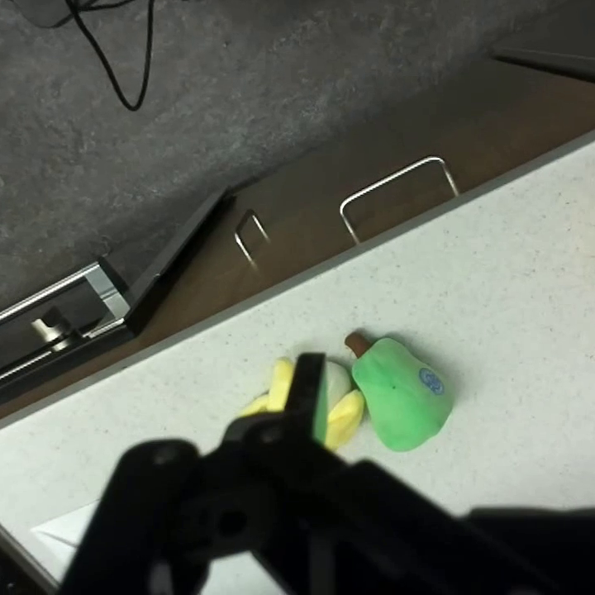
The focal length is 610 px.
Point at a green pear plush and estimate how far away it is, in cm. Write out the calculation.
Pixel: (403, 387)
Edge pixels: (382, 338), (425, 441)
Apparent span = √((425 − 382)² + (441 − 338)²) = 112 px
True span ≈ 8.3 cm
Distance = focal length × true span ÷ apparent span = 610 × 8.3 ÷ 112 = 45.2 cm
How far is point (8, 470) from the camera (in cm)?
54.0
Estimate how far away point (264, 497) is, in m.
0.112
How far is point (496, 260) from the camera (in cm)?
45.8
